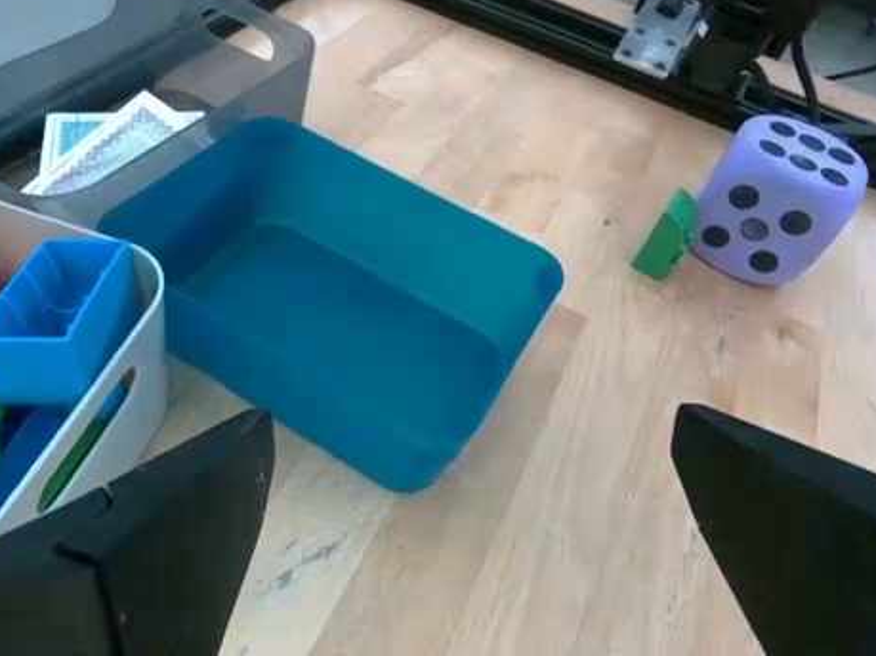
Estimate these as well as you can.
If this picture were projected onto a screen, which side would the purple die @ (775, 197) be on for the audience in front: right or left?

right

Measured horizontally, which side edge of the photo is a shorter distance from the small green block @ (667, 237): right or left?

right

